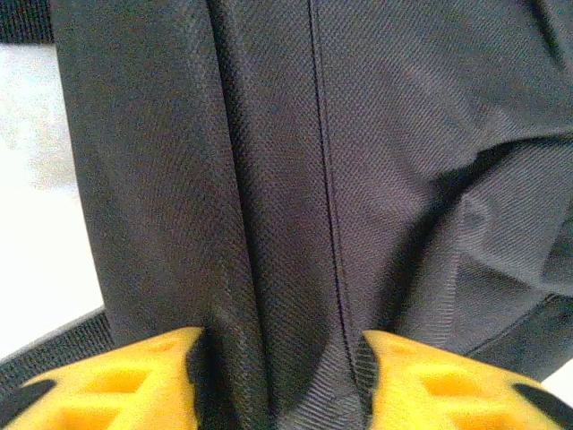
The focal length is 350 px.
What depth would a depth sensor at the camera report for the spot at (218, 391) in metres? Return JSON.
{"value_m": 0.091}
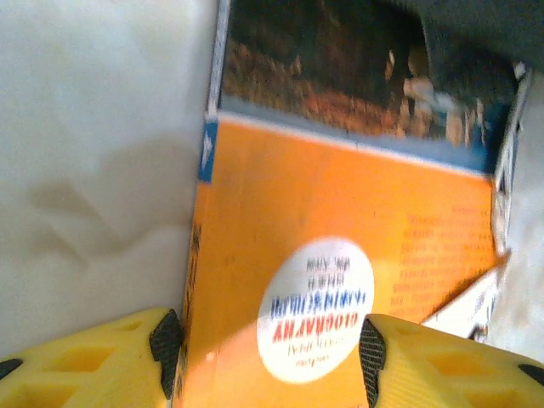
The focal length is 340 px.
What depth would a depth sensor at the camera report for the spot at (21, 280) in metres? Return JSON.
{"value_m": 0.074}
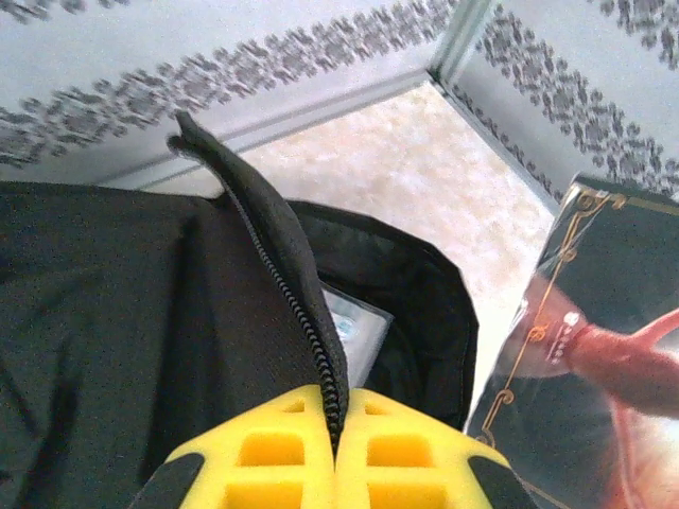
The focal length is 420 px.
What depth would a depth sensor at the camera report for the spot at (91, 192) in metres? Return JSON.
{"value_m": 0.339}
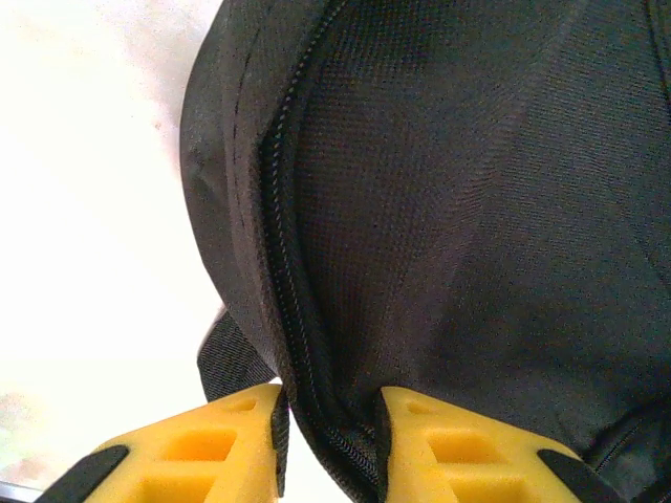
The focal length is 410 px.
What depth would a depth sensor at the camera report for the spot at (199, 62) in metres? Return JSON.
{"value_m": 0.167}
